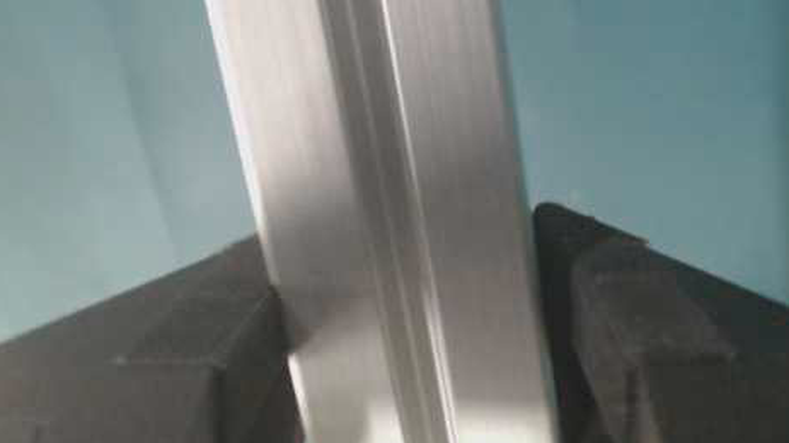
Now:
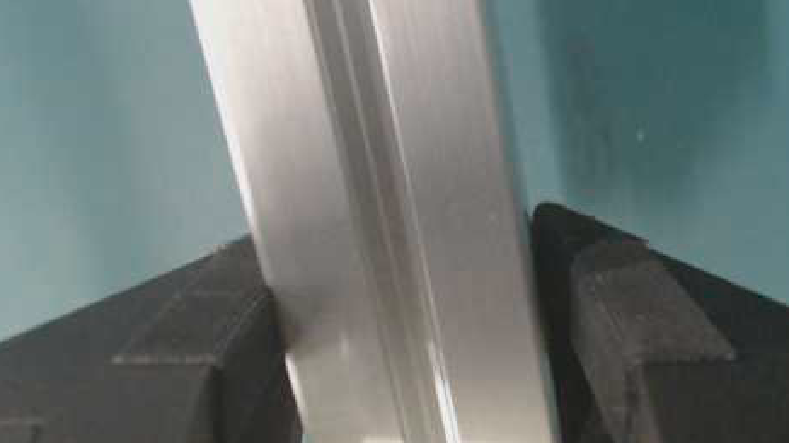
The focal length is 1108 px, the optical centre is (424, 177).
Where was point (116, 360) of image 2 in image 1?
on the gripper
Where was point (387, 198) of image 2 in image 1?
moved
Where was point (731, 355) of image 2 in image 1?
on the gripper
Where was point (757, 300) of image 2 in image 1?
on the gripper
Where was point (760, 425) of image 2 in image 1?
on the gripper
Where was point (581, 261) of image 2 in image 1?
on the gripper
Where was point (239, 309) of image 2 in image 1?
on the gripper
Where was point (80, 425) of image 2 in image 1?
on the gripper
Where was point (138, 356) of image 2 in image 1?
on the gripper
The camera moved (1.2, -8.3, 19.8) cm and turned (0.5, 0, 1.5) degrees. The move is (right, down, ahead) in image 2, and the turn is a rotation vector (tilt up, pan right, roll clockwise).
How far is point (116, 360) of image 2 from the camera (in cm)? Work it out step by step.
In image 1: it moves with the camera, so can't triangulate
Depth ≈ 9.3 cm
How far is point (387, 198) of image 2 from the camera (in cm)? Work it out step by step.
In image 1: it moved, so can't triangulate
Depth ≈ 12.6 cm
